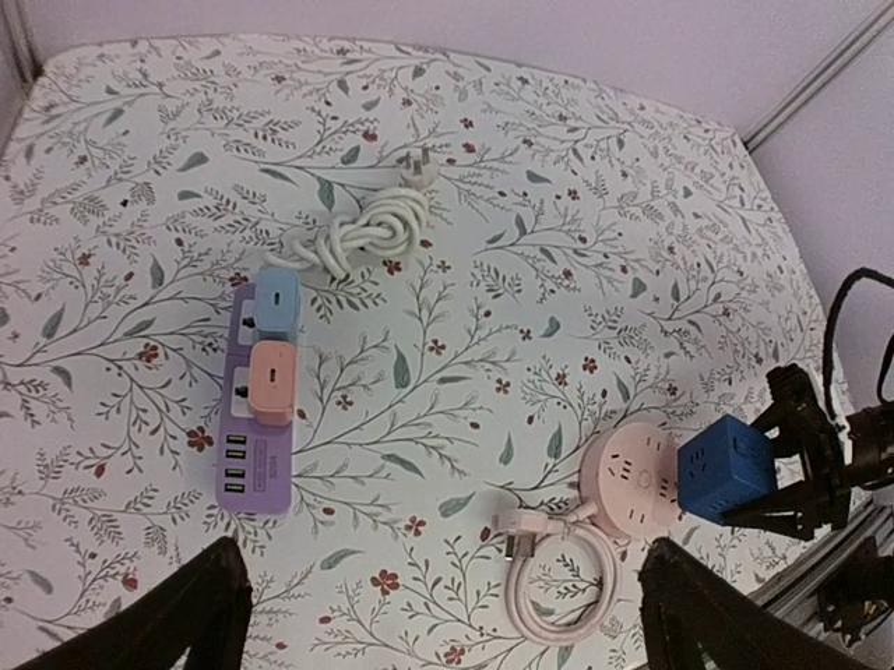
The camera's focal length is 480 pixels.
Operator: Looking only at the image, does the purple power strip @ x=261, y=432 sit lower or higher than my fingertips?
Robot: In the image, the purple power strip @ x=261, y=432 appears higher than the fingertips.
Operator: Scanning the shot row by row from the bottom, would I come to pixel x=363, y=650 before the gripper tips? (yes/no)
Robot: Yes.
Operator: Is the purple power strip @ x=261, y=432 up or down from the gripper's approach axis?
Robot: It's down.
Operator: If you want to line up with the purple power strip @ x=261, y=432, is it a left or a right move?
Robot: Left, I think.
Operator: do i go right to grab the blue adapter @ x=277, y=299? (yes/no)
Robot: no
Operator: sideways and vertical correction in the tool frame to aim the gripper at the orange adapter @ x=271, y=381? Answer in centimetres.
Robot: Move 9.9 cm to the left and 5.0 cm down.
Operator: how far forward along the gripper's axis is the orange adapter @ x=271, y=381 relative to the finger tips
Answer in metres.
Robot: The orange adapter @ x=271, y=381: 0.160 m.
